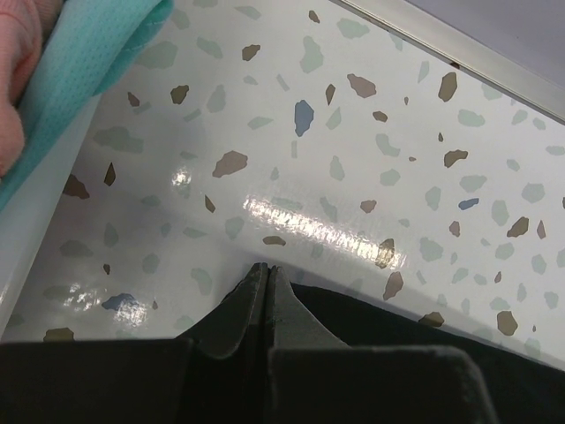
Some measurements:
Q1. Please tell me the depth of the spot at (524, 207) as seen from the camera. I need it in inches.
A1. 9.7 in.

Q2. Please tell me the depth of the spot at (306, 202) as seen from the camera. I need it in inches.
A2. 8.5 in.

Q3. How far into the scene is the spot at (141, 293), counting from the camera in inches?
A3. 8.0 in.

